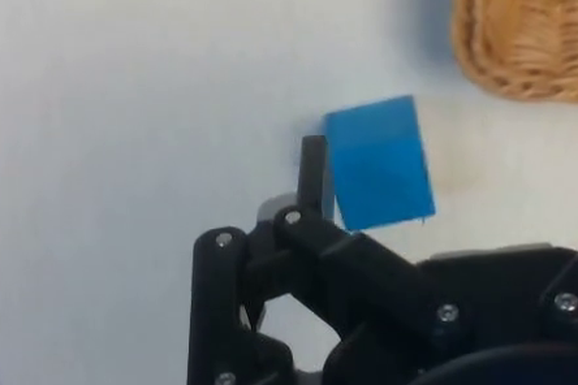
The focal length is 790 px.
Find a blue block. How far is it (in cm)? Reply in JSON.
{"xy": [376, 154], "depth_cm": 38.8}
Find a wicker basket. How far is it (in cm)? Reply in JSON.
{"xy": [570, 13], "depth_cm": 38.6}
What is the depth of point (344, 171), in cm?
39.3
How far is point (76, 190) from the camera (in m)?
0.453
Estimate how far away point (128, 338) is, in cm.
51.2
